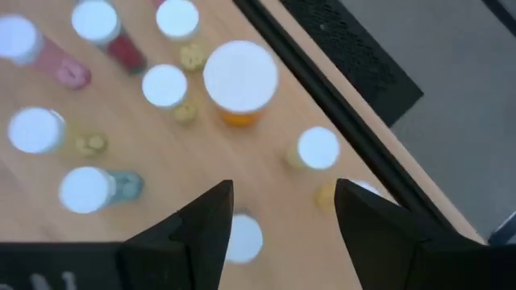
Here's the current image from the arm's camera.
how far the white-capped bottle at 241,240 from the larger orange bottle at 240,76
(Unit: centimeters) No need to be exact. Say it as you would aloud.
ten centimetres
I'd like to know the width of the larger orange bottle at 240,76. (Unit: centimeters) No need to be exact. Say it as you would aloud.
four centimetres
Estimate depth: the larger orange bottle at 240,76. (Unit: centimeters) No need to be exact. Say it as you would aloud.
sixteen centimetres
